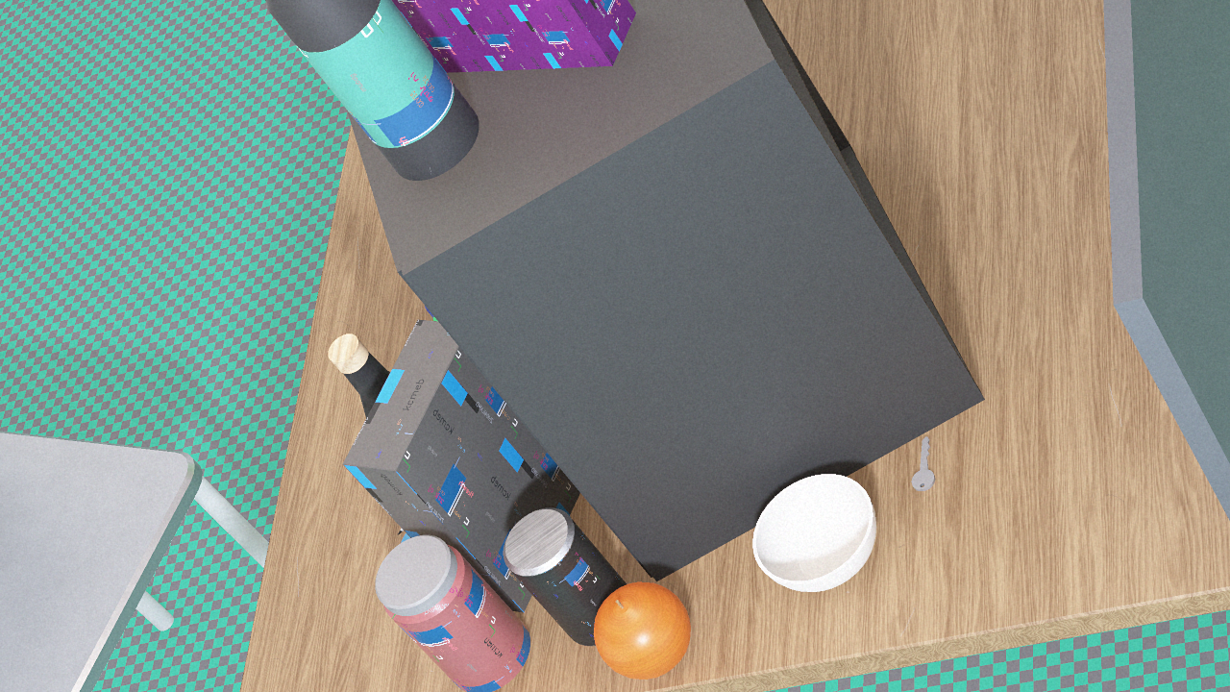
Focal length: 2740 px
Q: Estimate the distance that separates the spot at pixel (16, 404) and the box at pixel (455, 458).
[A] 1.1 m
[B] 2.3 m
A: B
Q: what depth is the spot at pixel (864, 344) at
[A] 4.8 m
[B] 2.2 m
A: B
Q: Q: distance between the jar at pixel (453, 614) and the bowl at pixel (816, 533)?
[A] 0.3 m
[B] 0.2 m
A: A
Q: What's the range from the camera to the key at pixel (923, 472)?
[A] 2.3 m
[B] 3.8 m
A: A
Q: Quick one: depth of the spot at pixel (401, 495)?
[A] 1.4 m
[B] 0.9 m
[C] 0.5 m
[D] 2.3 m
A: D
